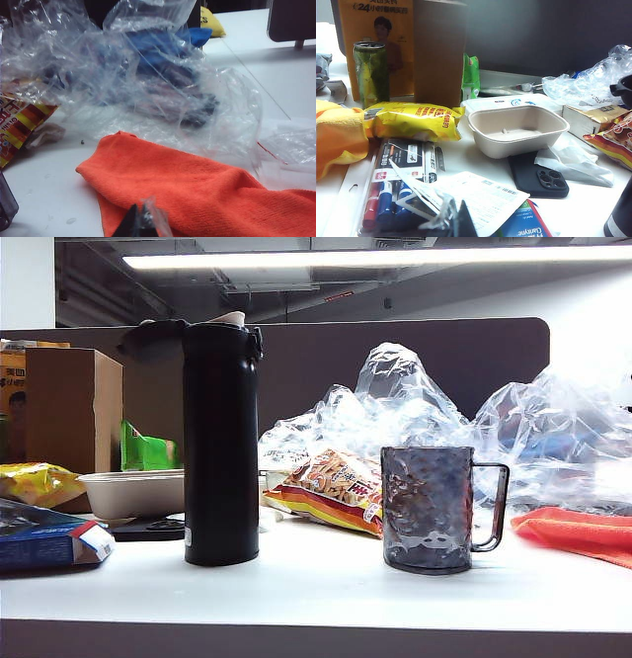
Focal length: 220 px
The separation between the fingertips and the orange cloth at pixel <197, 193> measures 14.9 centimetres.
